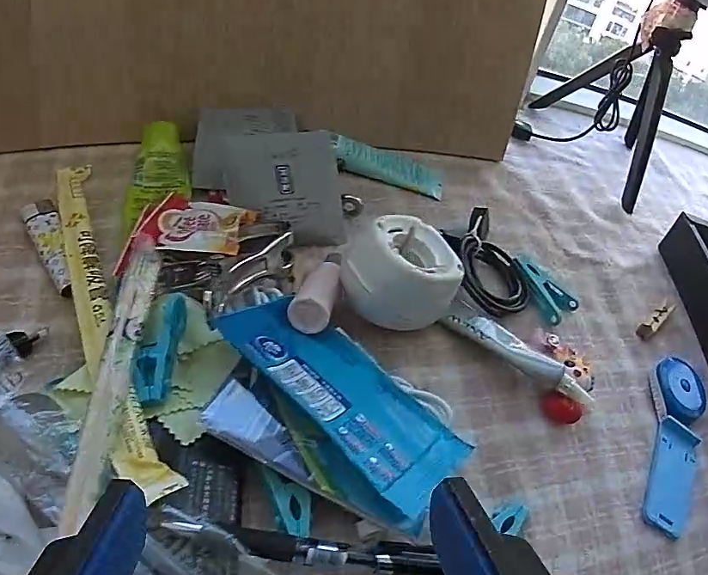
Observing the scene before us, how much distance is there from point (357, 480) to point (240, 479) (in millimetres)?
52

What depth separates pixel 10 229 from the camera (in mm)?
285

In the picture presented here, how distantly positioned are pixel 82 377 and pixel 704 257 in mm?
459

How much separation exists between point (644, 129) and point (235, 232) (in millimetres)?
406

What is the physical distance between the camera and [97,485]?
174mm

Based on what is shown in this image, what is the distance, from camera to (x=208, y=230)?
272 mm

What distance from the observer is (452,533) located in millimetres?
90

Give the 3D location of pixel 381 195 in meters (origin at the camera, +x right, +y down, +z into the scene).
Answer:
(0.020, -0.067, 0.379)

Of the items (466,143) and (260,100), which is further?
(466,143)

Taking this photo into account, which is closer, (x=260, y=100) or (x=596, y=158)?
(x=260, y=100)

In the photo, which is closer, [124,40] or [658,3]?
[124,40]

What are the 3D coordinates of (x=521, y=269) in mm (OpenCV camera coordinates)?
(114, -14, 349)

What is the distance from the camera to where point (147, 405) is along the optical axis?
21.5 centimetres

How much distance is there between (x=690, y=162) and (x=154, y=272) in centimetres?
71.2

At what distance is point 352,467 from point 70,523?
0.115m

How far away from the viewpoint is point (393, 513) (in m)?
0.195

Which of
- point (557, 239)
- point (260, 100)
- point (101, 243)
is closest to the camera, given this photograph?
point (101, 243)

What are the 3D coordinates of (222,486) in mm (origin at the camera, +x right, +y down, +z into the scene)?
(-55, 83, 205)

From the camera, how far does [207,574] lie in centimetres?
17.1

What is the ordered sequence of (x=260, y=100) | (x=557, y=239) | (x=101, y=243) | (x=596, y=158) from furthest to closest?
1. (x=596, y=158)
2. (x=557, y=239)
3. (x=260, y=100)
4. (x=101, y=243)

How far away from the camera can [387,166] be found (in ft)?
1.275

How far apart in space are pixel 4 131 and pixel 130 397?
26.1 cm

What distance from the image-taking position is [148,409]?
0.216 metres
